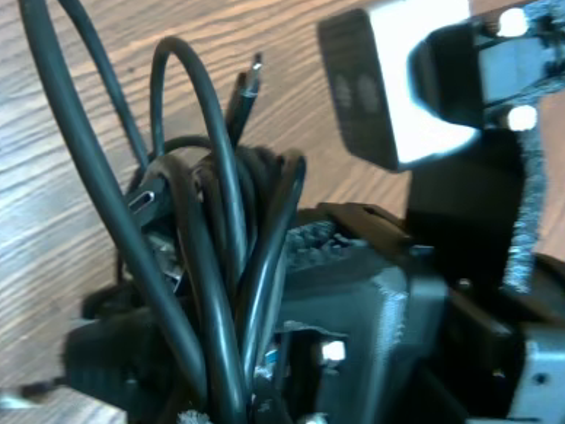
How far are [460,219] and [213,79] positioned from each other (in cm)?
25.0

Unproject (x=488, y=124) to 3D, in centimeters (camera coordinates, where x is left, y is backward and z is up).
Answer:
(-4.4, -10.7, 1.9)

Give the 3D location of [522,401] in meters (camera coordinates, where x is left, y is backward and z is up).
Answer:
(-0.046, -0.095, -0.037)

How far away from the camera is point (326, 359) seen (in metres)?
0.105

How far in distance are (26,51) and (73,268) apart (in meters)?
0.129

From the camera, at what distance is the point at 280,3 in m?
0.386

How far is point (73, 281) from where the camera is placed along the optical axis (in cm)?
25.9

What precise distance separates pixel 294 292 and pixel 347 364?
0.020 metres

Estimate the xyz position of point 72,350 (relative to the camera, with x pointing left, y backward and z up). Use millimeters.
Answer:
(51, -110, -34)

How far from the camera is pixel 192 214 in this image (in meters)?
0.094

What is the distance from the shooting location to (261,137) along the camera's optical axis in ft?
1.162

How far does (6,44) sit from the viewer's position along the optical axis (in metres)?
0.258

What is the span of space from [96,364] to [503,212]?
0.337 ft

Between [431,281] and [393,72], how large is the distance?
47 millimetres

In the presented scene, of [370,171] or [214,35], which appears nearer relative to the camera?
[214,35]

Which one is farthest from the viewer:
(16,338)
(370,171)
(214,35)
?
(370,171)

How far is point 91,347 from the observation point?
0.359 feet

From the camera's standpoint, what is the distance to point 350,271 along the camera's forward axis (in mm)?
107

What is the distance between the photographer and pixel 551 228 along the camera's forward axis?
22.54 inches

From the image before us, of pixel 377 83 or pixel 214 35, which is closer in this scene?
pixel 377 83

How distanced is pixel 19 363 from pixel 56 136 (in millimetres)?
129

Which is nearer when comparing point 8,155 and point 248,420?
point 248,420

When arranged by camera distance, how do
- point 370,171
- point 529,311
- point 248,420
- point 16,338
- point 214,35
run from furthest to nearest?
point 370,171, point 214,35, point 16,338, point 529,311, point 248,420
